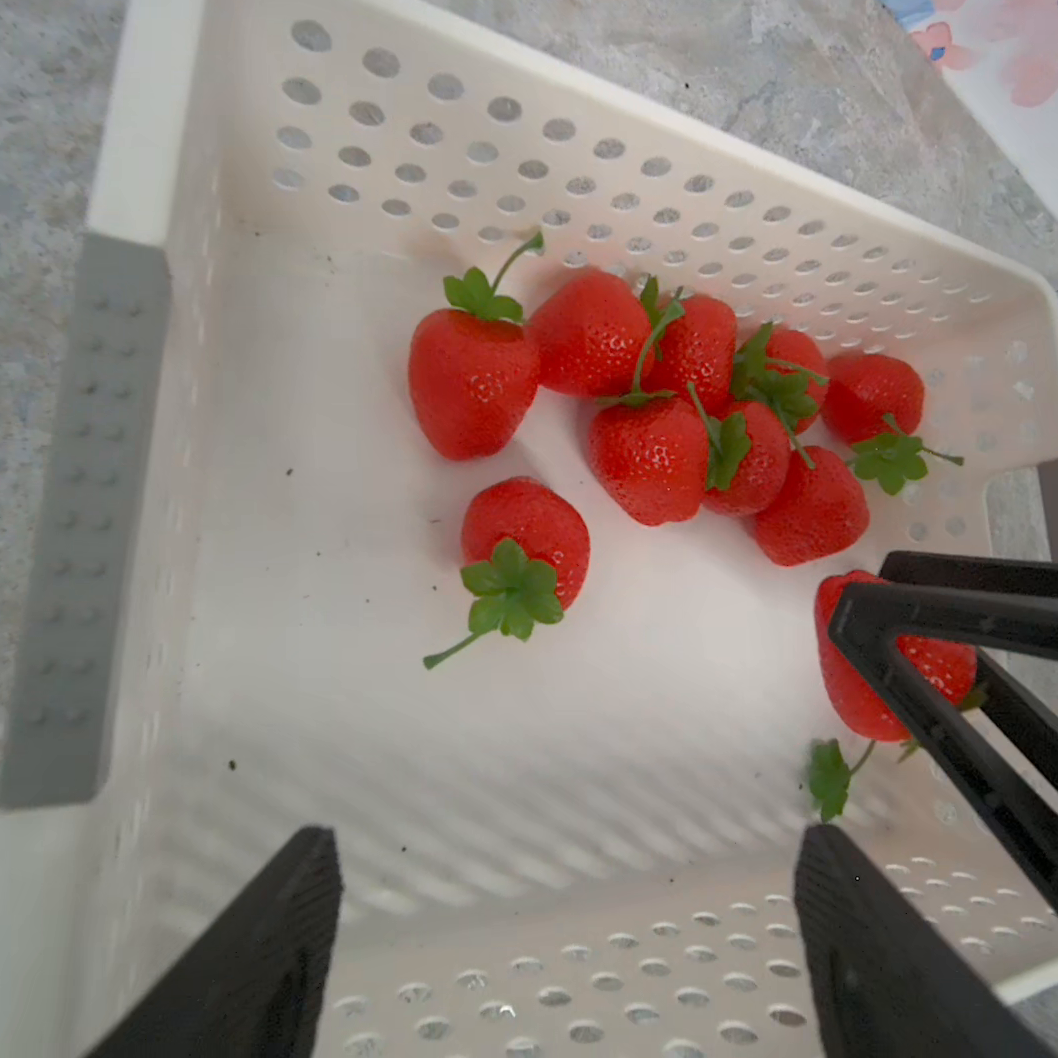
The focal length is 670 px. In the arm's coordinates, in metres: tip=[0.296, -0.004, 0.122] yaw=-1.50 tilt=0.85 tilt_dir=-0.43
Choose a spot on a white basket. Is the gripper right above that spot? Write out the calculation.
White basket: at (563, 802)
Going straight down, the gripper lands at: (385, 755)
Error right in the image ~ 0.056 m
Error up in the image ~ -0.016 m
Image right, in the arm's axes = (cos(yaw), sin(yaw)) = (cos(-1.50), sin(-1.50)) = (0.071, -0.997)
Image up, in the arm's axes = (-sin(yaw), cos(yaw)) = (0.997, 0.071)
Move = error right * image right + error up * image up = 0.056 * (0.071, -0.997) + (-0.016) * (0.997, 0.071) = (-0.012, -0.057) m
New position = tip + move = (0.296, -0.004) + (-0.012, -0.057) = (0.284, -0.061) m
Distance to move = sqrt((-0.012)**2 + (-0.057)**2) = 0.058 m
Lined up (within 0.02 m)? 0.058 >= 0.02, so no
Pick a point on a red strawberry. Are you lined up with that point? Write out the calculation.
Red strawberry: at (810, 523)
Going straight down, the gripper lands at: (385, 755)
Error right in the image ~ 0.140 m
Error up in the image ~ 0.068 m
Image right, in the arm's axes = (cos(yaw), sin(yaw)) = (cos(-1.50), sin(-1.50)) = (0.071, -0.997)
Image up, in the arm's axes = (-sin(yaw), cos(yaw)) = (0.997, 0.071)
Move = error right * image right + error up * image up = 0.140 * (0.071, -0.997) + 0.068 * (0.997, 0.071) = (0.078, -0.135) m
New position = tip + move = (0.296, -0.004) + (0.078, -0.135) = (0.374, -0.139) m
Distance to move = sqrt(0.078**2 + (-0.135)**2) = 0.156 m
Lined up (within 0.02 m)? 0.156 >= 0.02, so no
